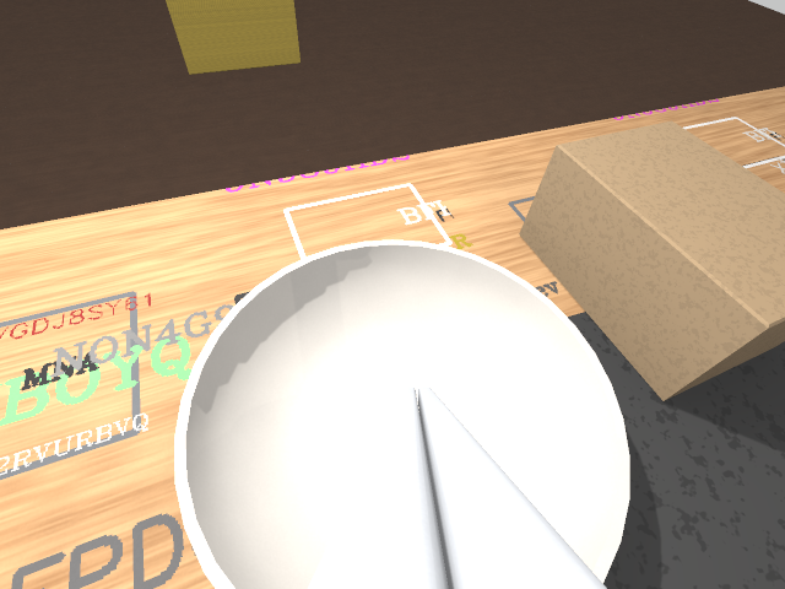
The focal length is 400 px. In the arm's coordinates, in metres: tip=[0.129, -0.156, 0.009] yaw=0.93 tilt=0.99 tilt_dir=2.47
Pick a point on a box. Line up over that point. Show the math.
Box: at (665, 250)
Going straight down, the gripper lands at: (410, 419)
Gap right in the image ≈ 0.089 m
Gap up in the image ≈ 0.044 m
Image right, in the arm's axes = (cos(yaw), sin(yaw)) = (cos(0.93), sin(0.93)) = (0.598, 0.802)
Image up, in the arm's axes = (-sin(yaw), cos(yaw)) = (-0.802, 0.598)
Move = gap right · image right + gap up · image up = 0.089 · (0.598, 0.802) + 0.044 · (-0.802, 0.598) = (0.018, 0.098) m
Goal = tip + move = (0.129, -0.156) + (0.018, 0.098) = (0.147, -0.058) m
Length of the move = √(0.018² + 0.098²) = 0.100 m
Lined up before moving (within 0.02 m)? 0.100 ≥ 0.02, so no
